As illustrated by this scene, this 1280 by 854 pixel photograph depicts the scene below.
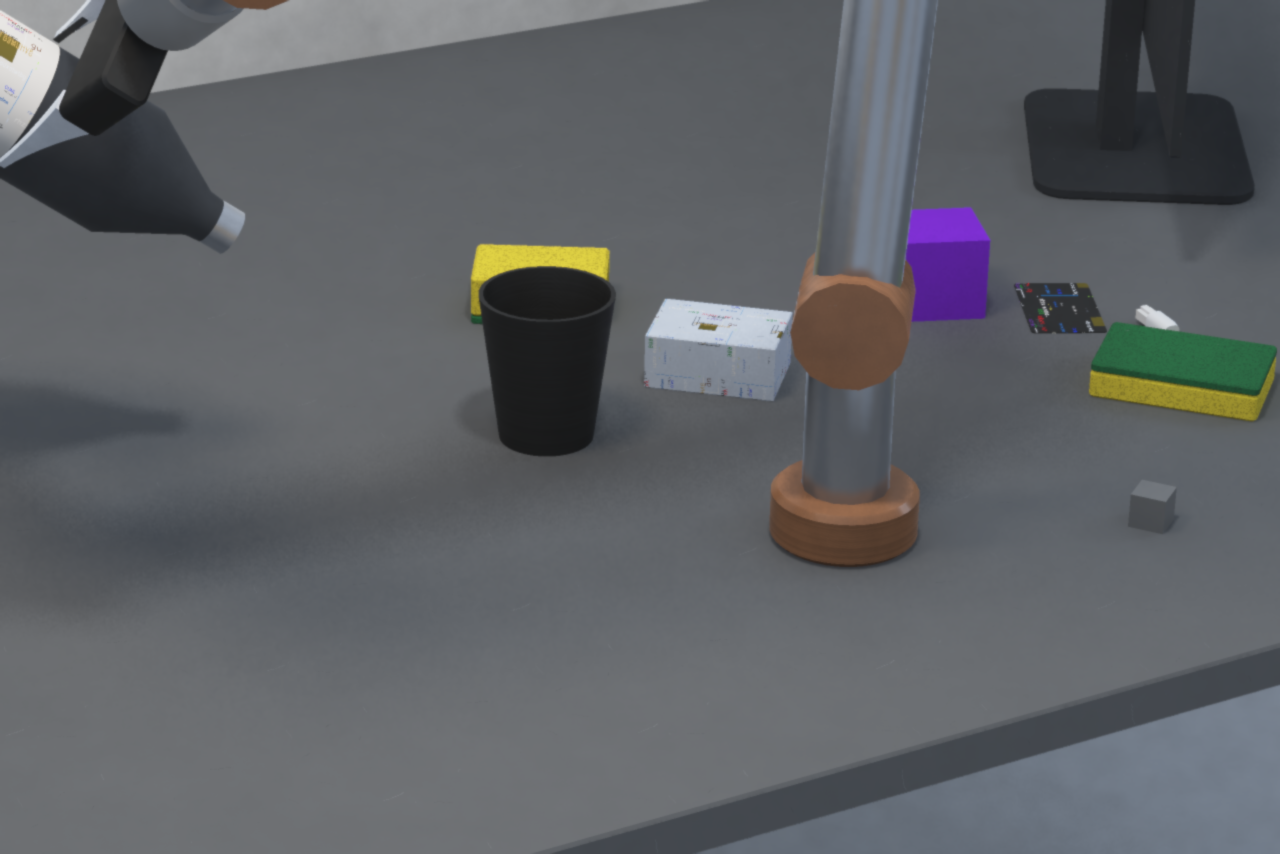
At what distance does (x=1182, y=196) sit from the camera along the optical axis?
8.786 ft

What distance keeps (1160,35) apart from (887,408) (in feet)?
1.909

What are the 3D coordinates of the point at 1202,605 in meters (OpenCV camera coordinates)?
(0.339, 0.108, 2.109)

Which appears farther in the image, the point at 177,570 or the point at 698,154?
the point at 698,154

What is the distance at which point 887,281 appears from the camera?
2083 millimetres

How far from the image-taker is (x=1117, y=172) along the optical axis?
2711mm

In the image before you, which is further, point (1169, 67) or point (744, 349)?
point (1169, 67)

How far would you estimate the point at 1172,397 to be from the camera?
7.704ft

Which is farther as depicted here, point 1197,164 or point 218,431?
point 1197,164

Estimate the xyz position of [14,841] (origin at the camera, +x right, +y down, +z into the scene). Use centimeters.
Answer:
(-33.1, 22.0, 185.3)

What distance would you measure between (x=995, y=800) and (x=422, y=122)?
2.993 ft

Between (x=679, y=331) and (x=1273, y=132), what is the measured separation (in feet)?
2.270

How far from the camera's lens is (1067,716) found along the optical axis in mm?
2004

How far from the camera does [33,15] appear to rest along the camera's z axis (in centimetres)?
278.1

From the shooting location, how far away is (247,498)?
7.261 feet

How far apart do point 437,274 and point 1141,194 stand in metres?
0.554

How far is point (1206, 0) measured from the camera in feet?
10.208
